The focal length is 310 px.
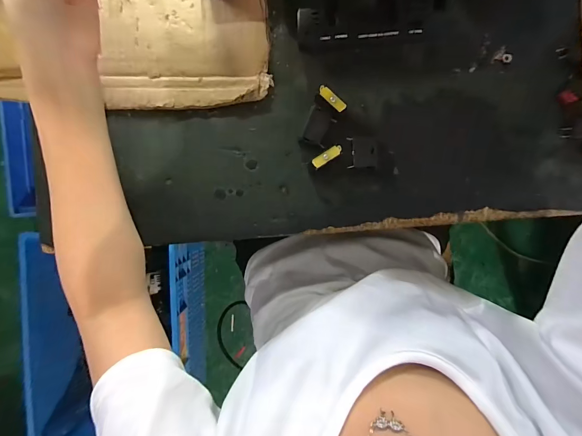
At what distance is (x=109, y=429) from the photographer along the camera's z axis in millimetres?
224

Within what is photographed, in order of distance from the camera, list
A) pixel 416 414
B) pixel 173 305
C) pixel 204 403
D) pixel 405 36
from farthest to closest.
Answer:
pixel 173 305 → pixel 405 36 → pixel 204 403 → pixel 416 414

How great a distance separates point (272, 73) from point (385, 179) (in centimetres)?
15.7

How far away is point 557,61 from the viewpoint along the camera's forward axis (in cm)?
29.6

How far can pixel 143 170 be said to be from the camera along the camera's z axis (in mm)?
320

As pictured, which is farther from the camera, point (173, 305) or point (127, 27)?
point (173, 305)

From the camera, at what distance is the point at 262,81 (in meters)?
0.311

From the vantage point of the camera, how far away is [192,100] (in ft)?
1.026

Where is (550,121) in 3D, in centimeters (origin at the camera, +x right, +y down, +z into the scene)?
(25.4, -9.4, 30.3)

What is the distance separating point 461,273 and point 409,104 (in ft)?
2.872

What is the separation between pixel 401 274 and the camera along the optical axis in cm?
36.4

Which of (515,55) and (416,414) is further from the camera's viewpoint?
(515,55)

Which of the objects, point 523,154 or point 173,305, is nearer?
point 523,154

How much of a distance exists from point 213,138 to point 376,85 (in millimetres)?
174

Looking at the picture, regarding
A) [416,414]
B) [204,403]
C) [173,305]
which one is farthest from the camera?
[173,305]

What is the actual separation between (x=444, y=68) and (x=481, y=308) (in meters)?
0.265

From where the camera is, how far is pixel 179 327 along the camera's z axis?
76.7 centimetres

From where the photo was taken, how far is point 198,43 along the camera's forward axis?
31.5 cm

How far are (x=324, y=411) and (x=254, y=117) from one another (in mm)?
269

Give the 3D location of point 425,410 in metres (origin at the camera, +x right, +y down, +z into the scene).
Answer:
(0.089, 0.128, 0.207)

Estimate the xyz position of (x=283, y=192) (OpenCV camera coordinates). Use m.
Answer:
(-0.008, -0.026, 0.319)

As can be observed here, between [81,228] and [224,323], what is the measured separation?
82.2 centimetres

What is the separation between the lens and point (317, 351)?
252 millimetres
